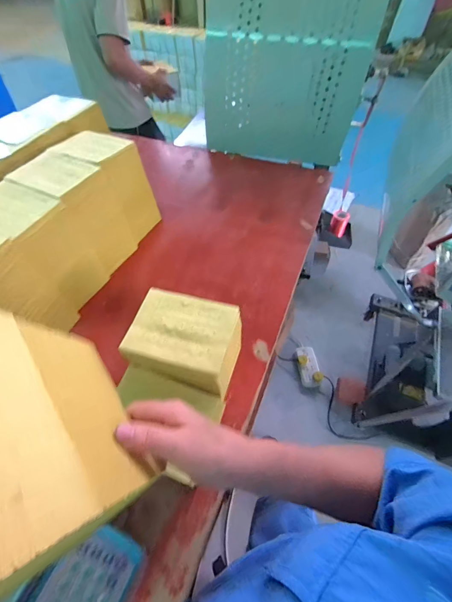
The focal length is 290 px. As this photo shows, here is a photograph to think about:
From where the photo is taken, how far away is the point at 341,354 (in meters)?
1.537

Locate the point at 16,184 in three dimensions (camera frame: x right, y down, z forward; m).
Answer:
(-0.404, -0.226, 0.552)

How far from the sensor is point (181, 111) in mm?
2424

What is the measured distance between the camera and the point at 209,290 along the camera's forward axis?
25.30 inches

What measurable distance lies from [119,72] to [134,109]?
6.88 inches

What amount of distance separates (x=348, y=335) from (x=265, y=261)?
1.057 meters

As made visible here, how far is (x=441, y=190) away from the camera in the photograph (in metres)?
1.445

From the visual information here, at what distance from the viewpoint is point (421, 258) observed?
1.725m

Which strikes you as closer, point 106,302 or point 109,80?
point 106,302

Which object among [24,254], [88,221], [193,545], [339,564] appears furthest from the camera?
[88,221]

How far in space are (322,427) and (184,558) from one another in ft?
3.522

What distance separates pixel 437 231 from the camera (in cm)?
161.8

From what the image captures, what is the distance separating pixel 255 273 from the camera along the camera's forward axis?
0.671 metres

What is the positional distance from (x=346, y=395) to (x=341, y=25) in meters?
1.266

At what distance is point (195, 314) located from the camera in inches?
18.67

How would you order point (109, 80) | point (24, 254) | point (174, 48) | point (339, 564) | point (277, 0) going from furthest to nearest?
1. point (174, 48)
2. point (109, 80)
3. point (277, 0)
4. point (24, 254)
5. point (339, 564)

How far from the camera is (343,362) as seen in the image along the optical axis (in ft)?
5.018

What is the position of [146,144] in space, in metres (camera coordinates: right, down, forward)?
(-0.294, -0.577, 1.053)

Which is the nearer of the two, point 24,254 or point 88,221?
point 24,254

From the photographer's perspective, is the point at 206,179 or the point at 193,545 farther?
the point at 206,179

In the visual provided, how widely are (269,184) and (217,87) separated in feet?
1.147

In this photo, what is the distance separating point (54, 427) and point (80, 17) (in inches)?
63.88

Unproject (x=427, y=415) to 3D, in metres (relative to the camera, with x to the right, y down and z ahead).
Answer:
(0.706, 0.401, 1.002)
